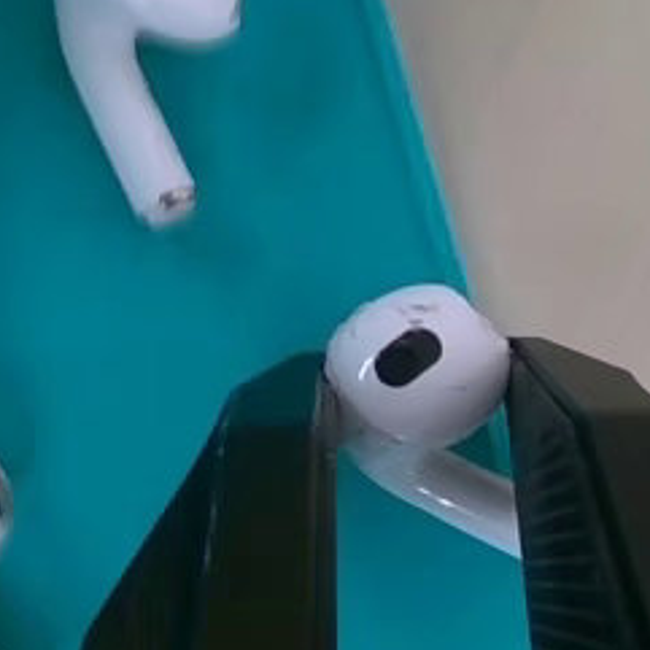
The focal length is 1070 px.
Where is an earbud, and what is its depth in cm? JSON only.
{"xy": [414, 373], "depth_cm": 9.4}
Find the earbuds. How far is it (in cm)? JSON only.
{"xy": [144, 12], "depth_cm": 14.2}
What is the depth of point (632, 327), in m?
0.16
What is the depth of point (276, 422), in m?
0.08
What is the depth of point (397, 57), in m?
0.16
